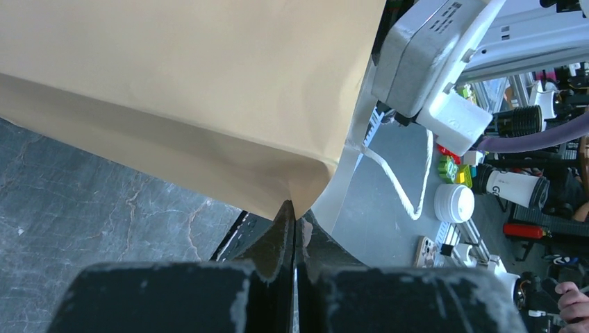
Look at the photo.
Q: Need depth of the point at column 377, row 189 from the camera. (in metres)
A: ~0.562 m
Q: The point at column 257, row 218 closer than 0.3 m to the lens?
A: nope
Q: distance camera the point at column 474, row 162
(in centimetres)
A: ~79.4 cm
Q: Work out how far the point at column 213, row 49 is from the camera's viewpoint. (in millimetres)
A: ~113 mm
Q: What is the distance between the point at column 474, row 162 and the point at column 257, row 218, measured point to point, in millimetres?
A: ~663 mm
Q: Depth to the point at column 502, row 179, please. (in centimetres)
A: ~78.6 cm
